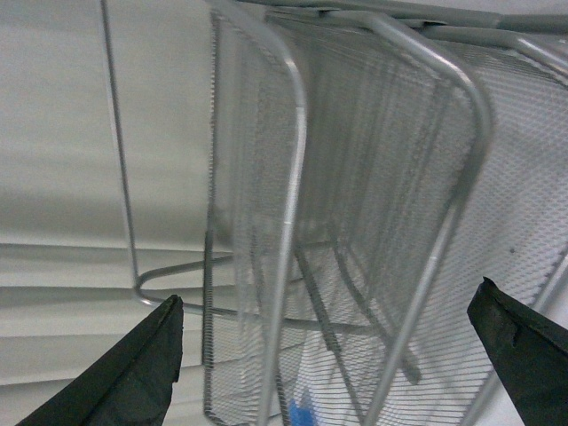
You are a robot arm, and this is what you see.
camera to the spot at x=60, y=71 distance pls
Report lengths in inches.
Around 14.5 inches
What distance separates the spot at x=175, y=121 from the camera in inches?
Around 16.5 inches
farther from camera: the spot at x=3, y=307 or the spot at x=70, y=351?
The spot at x=70, y=351
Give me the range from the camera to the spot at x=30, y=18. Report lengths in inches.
Around 13.5 inches
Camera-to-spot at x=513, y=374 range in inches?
Around 3.4 inches
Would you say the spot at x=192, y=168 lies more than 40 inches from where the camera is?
No
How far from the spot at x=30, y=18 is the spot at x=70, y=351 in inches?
Around 17.6 inches
